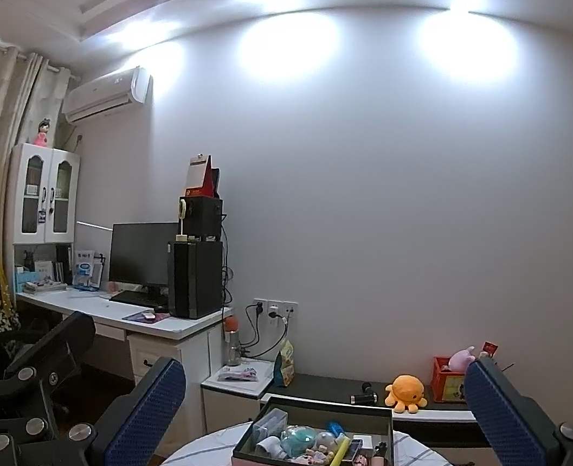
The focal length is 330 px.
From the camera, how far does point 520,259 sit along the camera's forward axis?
137.8 cm

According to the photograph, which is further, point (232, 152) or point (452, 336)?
point (232, 152)

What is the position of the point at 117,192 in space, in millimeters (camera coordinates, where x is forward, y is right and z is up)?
(2110, -1176, 299)

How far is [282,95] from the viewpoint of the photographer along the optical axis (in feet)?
5.840

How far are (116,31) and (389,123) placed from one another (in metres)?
2.008

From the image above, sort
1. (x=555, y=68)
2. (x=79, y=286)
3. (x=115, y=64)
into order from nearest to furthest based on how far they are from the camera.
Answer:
1. (x=555, y=68)
2. (x=79, y=286)
3. (x=115, y=64)

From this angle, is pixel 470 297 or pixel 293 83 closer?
pixel 470 297

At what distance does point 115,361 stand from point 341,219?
191.5cm

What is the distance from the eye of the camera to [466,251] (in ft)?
4.801

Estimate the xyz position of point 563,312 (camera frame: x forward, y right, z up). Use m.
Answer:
(1.278, 1.455, -0.388)

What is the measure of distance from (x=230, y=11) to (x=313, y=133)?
1070mm

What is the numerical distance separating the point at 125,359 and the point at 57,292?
0.689 m

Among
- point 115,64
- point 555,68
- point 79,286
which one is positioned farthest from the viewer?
point 115,64

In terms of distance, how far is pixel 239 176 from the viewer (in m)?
1.821

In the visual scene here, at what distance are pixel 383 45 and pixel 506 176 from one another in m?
0.987

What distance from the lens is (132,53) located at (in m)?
2.204

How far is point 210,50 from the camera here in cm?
195.9

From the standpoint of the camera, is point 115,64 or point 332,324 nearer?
point 332,324

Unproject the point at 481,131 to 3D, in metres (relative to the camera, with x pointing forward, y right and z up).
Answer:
(1.461, 0.987, 0.553)

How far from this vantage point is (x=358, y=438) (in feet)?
1.820

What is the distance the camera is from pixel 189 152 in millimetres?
1935

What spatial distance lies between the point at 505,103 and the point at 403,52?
2.070 ft

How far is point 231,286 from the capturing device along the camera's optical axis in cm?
180.5
